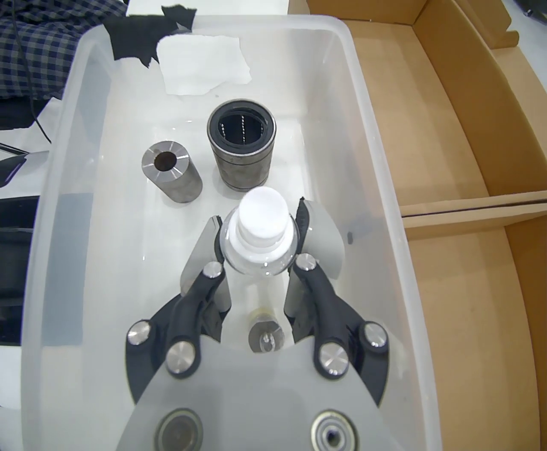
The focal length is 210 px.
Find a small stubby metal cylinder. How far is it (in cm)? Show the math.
Location: (168, 166)
Endpoints: (149, 147), (199, 193)
Span in pixels = sqrt((199 - 149)^2 + (193 - 147)^2) = 68 px
Actual span: about 5.7 cm
Distance from the camera = focal length * actual span / span in pixels = 210 * 5.7 / 68 = 17.6 cm
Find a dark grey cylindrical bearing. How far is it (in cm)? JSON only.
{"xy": [240, 127], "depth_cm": 16.7}
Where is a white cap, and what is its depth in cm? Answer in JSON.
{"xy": [261, 232], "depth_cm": 7.8}
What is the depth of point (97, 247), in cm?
15.9
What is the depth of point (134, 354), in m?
0.063
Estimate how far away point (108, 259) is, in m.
0.177
